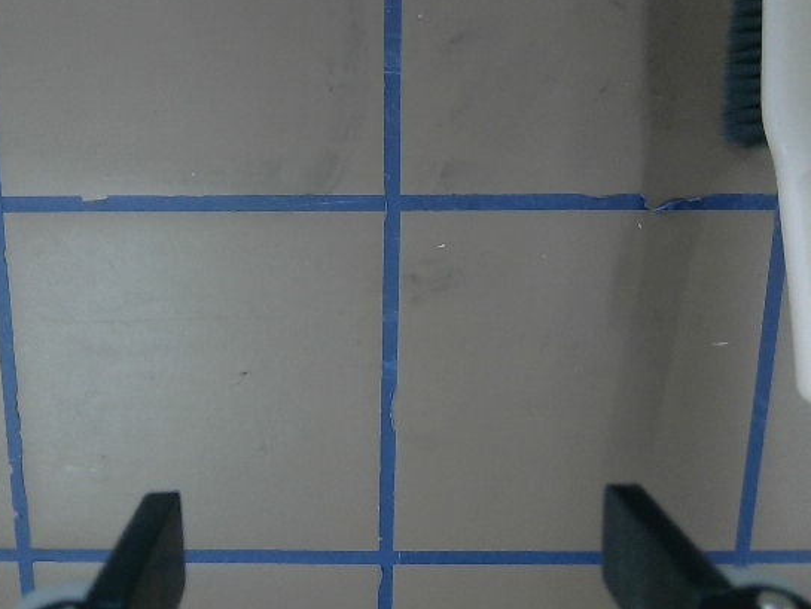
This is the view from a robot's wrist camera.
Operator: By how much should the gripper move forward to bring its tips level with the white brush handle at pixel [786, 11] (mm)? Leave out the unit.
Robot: 202
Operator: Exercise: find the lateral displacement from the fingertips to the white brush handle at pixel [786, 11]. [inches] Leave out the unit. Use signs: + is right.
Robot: 8.5
